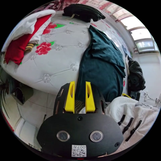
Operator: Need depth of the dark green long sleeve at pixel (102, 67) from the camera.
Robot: Somewhere near 27.8cm.
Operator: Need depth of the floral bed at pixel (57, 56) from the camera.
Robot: Somewhere near 17.9cm.
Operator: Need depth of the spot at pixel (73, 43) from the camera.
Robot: Somewhere near 20.9cm.
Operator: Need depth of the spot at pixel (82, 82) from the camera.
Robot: Somewhere near 22.2cm.
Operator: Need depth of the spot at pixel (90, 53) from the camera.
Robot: Somewhere near 23.4cm.
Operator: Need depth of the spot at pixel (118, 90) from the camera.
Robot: Somewhere near 36.6cm.
